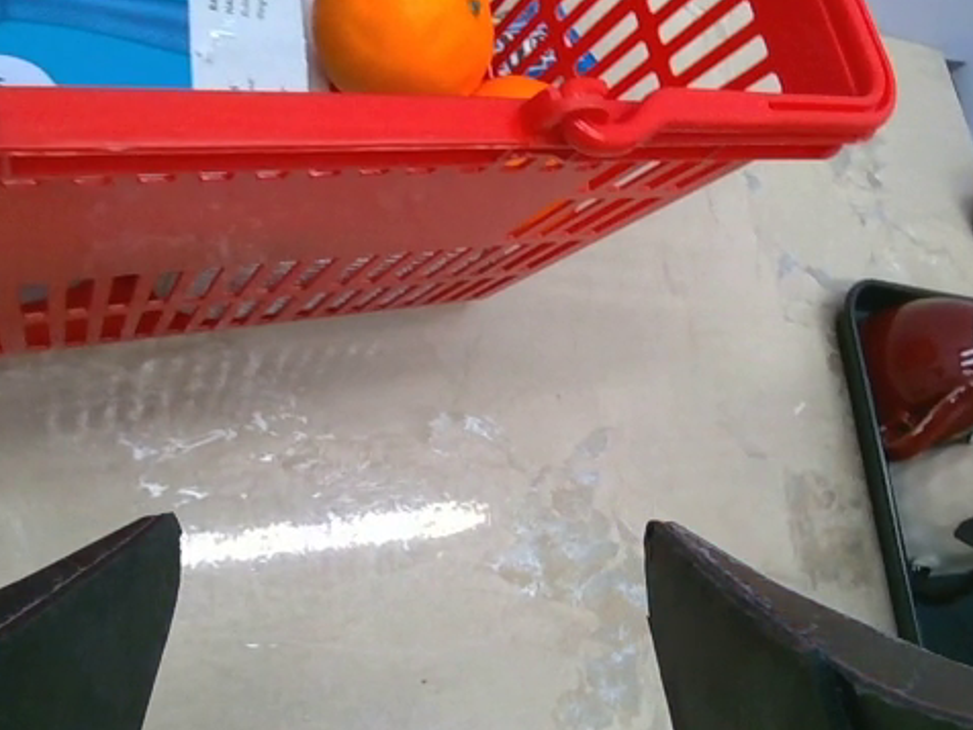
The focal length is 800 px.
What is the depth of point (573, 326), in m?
0.497
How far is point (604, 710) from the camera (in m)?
0.434
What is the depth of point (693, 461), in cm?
51.1
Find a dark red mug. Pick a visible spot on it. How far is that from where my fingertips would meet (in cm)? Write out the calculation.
Where the fingertips would meet: pixel (408, 533), depth ≈ 14.8 cm
Dark red mug: pixel (945, 358), depth ≈ 55.4 cm
Forward = object depth - fingertip depth = 55.4 - 14.8 = 40.6 cm
Right of the fingertips ≈ 35.4 cm
Down from the fingertips ≈ -5.4 cm
Total distance = sqrt(forward^2 + right^2 + down^2) = sqrt(40.6^2 + 35.4^2 + (-5.4)^2) = 54.1 cm
